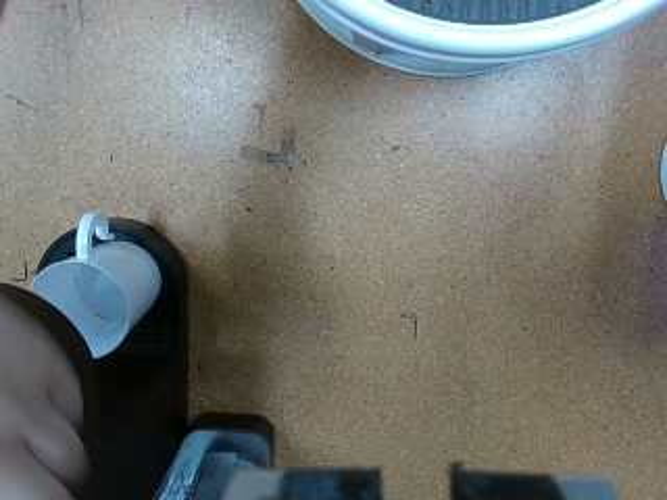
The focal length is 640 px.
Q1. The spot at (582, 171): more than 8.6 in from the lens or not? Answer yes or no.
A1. Yes.

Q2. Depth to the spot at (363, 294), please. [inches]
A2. Looks like 21.8 in.

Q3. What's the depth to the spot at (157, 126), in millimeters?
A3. Somewhere near 526 mm.

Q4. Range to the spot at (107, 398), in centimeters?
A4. 45.6 cm from the camera.

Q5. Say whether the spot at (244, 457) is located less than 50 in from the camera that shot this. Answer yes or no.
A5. Yes.

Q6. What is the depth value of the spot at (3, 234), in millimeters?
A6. Roughly 549 mm.

